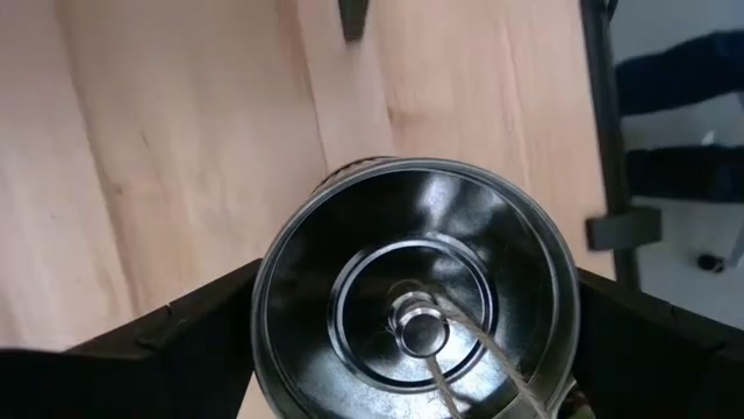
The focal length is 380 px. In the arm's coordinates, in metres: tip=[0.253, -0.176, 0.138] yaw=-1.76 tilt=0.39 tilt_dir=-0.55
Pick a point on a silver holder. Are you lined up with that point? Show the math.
Silver holder: at (415, 309)
Spot straight below the gripper: (409, 278)
Error right in the image: about -0.005 m
Error up in the image: about -0.002 m
Image right, in the arm's axes = (cos(yaw), sin(yaw)) = (cos(-1.76), sin(-1.76)) = (-0.188, -0.982)
Image up, in the arm's axes = (-sin(yaw), cos(yaw)) = (0.982, -0.188)
Move = error right * image right + error up * image up = -0.005 * (-0.188, -0.982) + (-0.002) * (0.982, -0.188) = (-0.001, 0.005) m
New position = tip + move = (0.253, -0.176) + (-0.001, 0.005) = (0.252, -0.171) m
Length of the move = sqrt((-0.001)^2 + 0.005^2) = 0.005 m
Lined up (within 0.02 m)? 0.005 < 0.02, so yes
